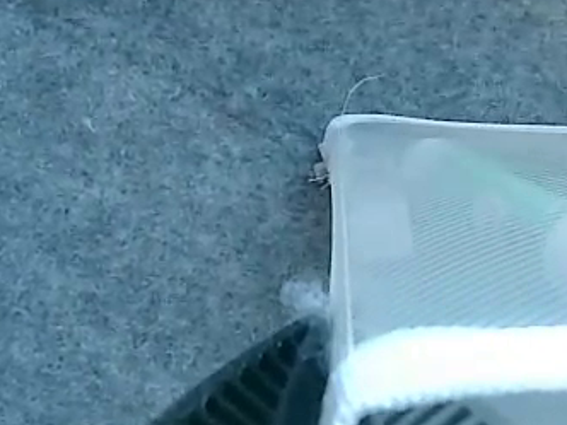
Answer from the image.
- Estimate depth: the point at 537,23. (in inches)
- I'd say 11.5 inches.
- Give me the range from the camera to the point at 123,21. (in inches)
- Approximately 11.8 inches.
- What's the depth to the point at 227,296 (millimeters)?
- Somewhere near 284 millimeters.
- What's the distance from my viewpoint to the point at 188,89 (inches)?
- It's roughly 11.6 inches from the lens.
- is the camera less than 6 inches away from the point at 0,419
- No.
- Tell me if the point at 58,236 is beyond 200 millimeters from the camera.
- Yes.
